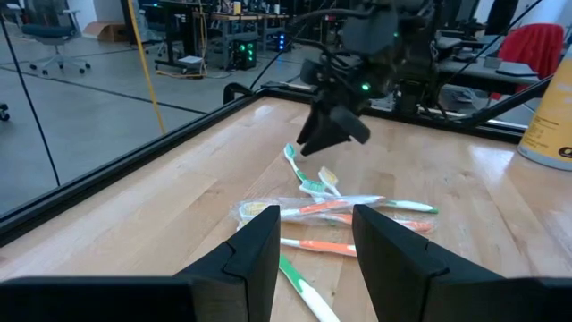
Input: Does the robot need to move its hand up or down, as its camera sees things, to point at the toothbrush at (308, 294)? Format: JSON
Output: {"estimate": "down"}
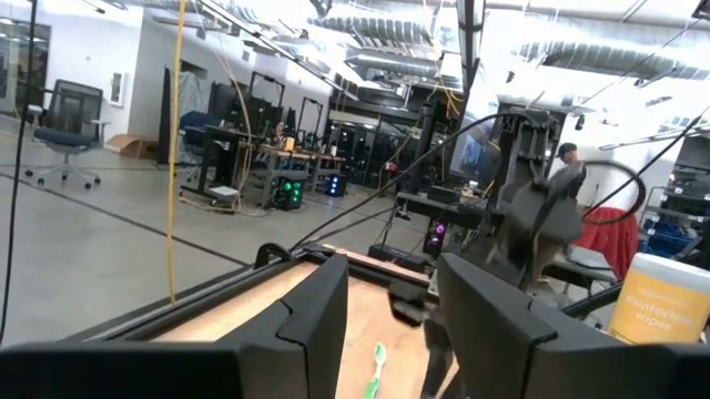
Input: Does the robot need to move its hand up or down, as its camera sees things, to point at the toothbrush at (381, 354)? Format: JSON
Output: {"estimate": "down"}
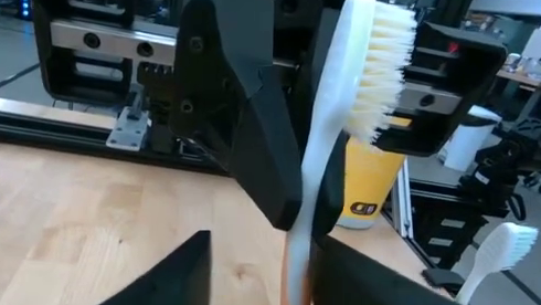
Input: Does the robot need to move its hand up or down, as its camera sees things, to point at the white toothbrush at (508, 243)? Format: JSON
Output: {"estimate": "down"}
